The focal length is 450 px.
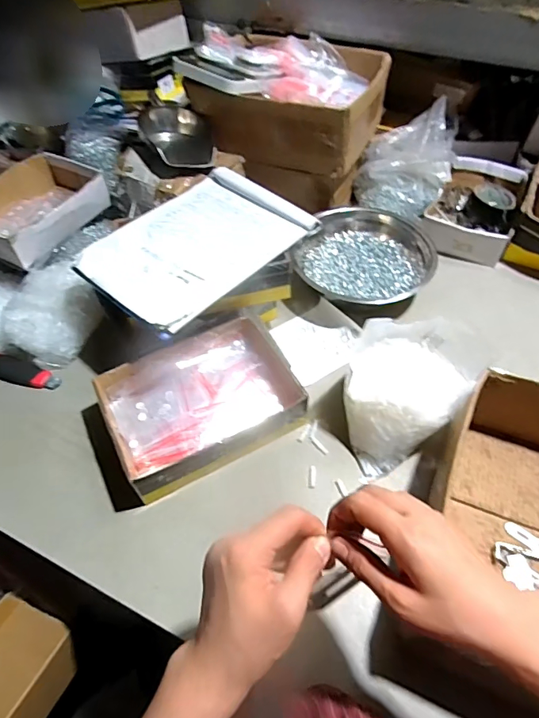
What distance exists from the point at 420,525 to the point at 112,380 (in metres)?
0.463

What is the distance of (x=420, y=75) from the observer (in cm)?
97.4

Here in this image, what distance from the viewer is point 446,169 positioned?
0.874m

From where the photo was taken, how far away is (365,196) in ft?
3.010

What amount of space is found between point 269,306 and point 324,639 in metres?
0.472

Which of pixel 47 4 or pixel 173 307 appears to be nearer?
pixel 173 307

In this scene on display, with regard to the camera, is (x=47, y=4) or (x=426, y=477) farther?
(x=47, y=4)

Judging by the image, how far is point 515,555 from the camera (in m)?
0.524

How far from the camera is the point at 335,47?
873 millimetres

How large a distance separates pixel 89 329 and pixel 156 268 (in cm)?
17.3

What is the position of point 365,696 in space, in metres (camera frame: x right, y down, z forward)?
(0.099, 0.347, 0.458)

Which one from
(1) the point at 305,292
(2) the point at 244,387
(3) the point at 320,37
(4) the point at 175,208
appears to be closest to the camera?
(2) the point at 244,387

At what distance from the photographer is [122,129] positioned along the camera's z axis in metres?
0.902

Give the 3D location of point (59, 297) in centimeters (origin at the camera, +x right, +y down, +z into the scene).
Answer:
(-32.9, -9.6, 69.6)

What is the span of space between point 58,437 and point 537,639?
0.599 m

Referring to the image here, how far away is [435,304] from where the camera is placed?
0.764m

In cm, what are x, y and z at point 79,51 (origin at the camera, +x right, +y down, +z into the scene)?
(-41.8, -67.6, 98.1)

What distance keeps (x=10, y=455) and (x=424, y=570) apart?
577 mm

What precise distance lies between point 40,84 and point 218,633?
1250mm

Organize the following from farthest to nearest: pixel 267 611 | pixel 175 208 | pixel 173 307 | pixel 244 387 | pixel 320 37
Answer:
1. pixel 320 37
2. pixel 175 208
3. pixel 244 387
4. pixel 173 307
5. pixel 267 611

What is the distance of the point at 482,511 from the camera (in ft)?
1.840

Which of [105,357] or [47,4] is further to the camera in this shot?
[47,4]

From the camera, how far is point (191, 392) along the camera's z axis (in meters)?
0.624
